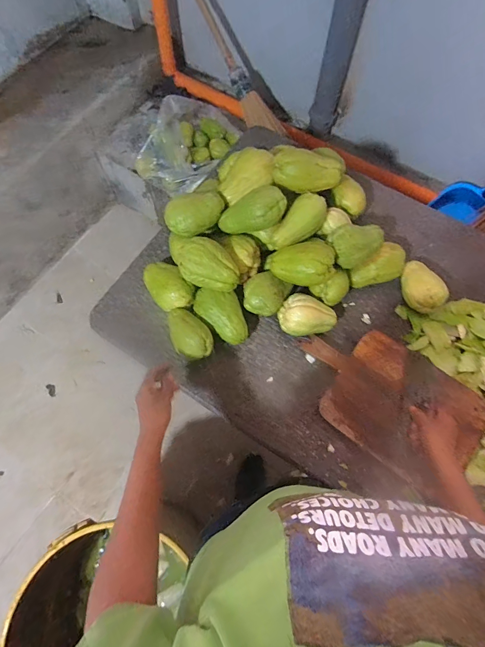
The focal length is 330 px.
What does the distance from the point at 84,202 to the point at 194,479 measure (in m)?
1.294

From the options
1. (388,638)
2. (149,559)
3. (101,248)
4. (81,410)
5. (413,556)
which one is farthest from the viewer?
(101,248)

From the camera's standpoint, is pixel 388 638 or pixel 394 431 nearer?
pixel 388 638

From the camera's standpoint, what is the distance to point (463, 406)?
0.680m

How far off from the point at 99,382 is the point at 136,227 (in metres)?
0.822

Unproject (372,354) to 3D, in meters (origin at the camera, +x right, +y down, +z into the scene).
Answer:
(0.279, 0.066, 0.719)

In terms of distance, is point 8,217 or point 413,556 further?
point 8,217

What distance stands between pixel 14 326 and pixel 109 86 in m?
1.078

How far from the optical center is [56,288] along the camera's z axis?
1.524 m

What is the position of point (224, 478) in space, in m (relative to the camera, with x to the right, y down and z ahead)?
(-0.067, 0.576, 1.243)

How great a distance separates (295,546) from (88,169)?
65.15 inches

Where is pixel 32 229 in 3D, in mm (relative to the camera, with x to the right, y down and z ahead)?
(-874, -392, 1395)

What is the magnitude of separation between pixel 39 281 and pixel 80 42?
104.5 cm

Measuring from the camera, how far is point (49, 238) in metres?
1.479

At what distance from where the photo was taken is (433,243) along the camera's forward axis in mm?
837

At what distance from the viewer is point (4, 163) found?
47.16 inches

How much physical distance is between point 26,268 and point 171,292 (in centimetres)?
109.9

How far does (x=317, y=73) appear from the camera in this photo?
1203mm

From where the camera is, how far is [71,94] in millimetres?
1360

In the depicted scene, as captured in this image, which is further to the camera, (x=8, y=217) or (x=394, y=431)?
(x=8, y=217)

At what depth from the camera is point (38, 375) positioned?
1403mm

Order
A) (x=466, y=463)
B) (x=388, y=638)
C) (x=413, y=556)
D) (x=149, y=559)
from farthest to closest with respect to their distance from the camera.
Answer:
(x=466, y=463)
(x=149, y=559)
(x=413, y=556)
(x=388, y=638)

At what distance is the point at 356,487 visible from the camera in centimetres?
65.5
